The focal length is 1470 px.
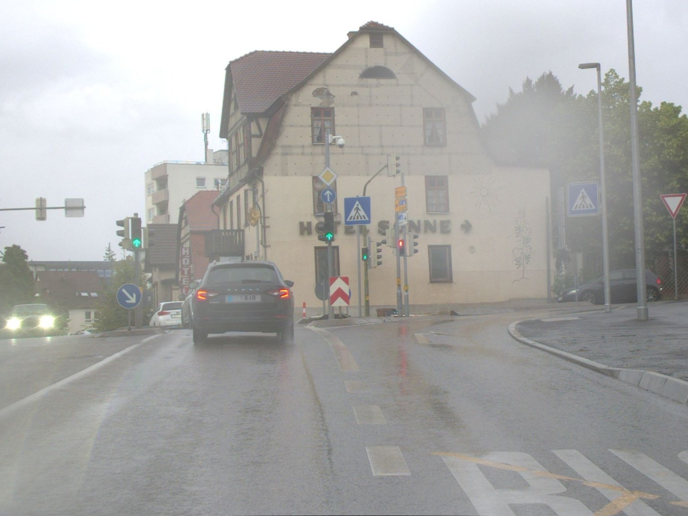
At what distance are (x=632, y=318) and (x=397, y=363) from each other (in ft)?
29.9

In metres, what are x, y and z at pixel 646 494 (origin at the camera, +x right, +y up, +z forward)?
(1.86, -1.44, 9.02)

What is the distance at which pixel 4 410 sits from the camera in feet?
47.8

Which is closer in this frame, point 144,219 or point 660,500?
point 660,500

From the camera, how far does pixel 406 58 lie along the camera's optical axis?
6481 cm

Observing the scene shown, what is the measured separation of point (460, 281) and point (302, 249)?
282 inches

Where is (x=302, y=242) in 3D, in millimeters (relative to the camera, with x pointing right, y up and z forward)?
(-1761, 653, 63307)

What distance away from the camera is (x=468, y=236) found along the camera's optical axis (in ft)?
213

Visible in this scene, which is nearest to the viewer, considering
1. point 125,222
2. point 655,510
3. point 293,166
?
point 655,510

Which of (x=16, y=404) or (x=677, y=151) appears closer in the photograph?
(x=16, y=404)

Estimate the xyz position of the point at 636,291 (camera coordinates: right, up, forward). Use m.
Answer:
(7.10, -0.80, 35.74)

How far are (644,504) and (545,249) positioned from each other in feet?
188

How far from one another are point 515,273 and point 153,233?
94.7ft

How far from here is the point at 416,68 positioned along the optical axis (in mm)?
64893

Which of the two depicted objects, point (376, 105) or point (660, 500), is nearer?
point (660, 500)

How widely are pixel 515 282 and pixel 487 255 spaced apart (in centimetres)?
176

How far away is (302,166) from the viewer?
6353 cm

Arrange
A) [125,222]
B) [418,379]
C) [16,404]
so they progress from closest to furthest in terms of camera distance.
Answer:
[16,404] → [125,222] → [418,379]

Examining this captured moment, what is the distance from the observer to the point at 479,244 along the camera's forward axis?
64927 millimetres

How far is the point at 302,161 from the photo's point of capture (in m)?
63.6

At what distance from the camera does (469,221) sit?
6490 centimetres

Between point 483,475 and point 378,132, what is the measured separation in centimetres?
5492

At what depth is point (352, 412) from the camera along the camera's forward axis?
40158 millimetres
